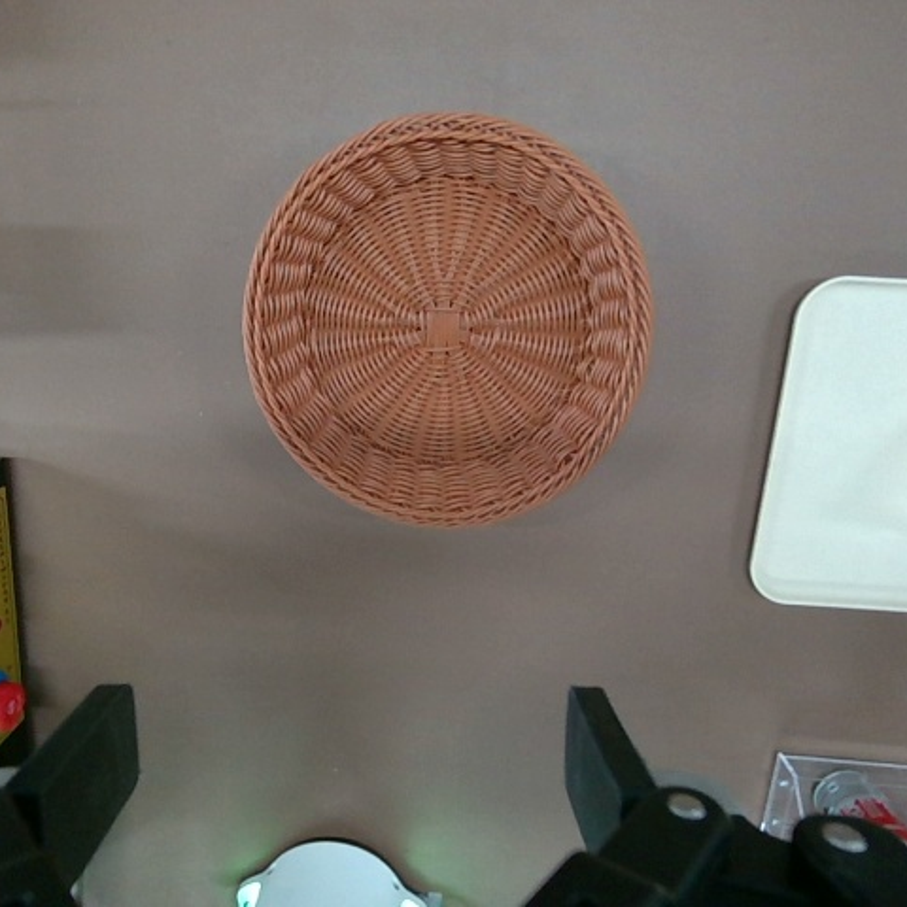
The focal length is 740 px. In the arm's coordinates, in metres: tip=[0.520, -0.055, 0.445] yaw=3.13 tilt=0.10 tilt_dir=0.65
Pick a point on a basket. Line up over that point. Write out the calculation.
Basket: at (448, 314)
Going straight down, the gripper lands at: (437, 406)
Error right in the picture ≈ 0.008 m
Error up in the picture ≈ 0.071 m
Picture right, in the arm's axes = (cos(yaw), sin(yaw)) = (cos(3.13), sin(3.13)) = (-1.000, 0.012)
Picture up, in the arm's axes = (-sin(yaw), cos(yaw)) = (-0.012, -1.000)
Move = error right * picture right + error up * picture up = 0.008 * (-1.000, 0.012) + 0.071 * (-0.012, -1.000) = (-0.009, -0.071) m
New position = tip + move = (0.520, -0.055) + (-0.009, -0.071) = (0.511, -0.126) m
Distance to move = sqrt((-0.009)^2 + (-0.071)^2) = 0.072 m
Lined up before moving (within 0.02 m)? 0.072 >= 0.02, so no
